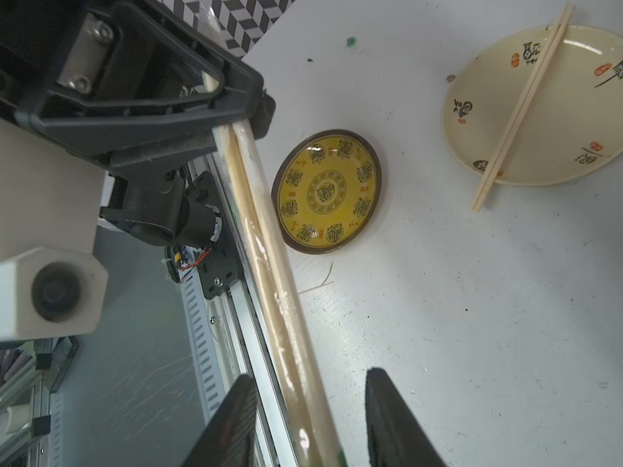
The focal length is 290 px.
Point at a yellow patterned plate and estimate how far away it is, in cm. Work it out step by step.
Location: (327, 186)
Edge pixels: (312, 136), (344, 244)
Size in pixels = √((344 − 312)² + (244 − 136)²) = 113 px
True size ≈ 14.7 cm
Distance = focal length × true size ÷ size in pixels = 290 × 14.7 ÷ 113 = 37.7 cm
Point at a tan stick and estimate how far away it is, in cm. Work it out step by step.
Location: (559, 27)
Edge pixels: (472, 209), (571, 3)
Size in pixels = √((571 − 472)² + (209 − 3)²) = 229 px
True size ≈ 22.4 cm
Distance = focal length × true size ÷ size in pixels = 290 × 22.4 ÷ 229 = 28.4 cm
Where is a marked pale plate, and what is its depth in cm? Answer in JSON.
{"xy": [592, 104], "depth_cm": 26.5}
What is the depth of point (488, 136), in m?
0.297
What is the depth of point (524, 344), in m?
0.241
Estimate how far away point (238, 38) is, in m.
0.562
